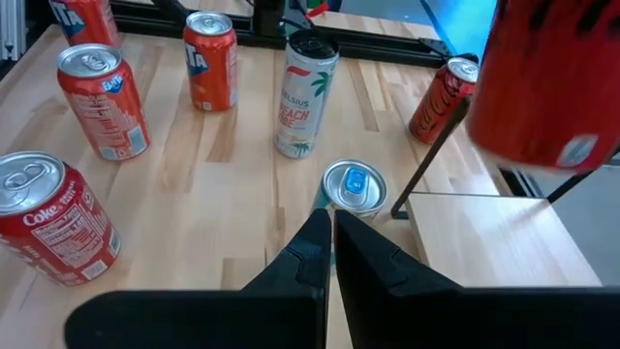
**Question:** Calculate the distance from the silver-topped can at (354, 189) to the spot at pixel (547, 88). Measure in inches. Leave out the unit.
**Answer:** 5.5

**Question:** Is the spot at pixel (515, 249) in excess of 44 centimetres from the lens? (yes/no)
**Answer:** No.

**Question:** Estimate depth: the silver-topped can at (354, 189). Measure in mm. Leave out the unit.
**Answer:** 242

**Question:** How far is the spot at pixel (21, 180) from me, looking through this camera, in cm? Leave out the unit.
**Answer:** 21.3

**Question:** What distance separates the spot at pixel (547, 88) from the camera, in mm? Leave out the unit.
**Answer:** 129

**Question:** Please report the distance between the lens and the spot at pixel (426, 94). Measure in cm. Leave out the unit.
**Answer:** 45.5

